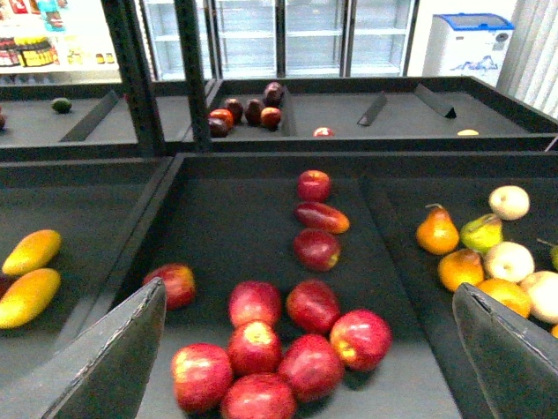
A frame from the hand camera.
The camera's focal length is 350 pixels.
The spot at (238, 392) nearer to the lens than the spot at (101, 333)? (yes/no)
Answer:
No.
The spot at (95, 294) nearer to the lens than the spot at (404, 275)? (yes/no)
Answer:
Yes.
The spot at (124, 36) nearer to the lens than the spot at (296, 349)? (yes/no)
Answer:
No.
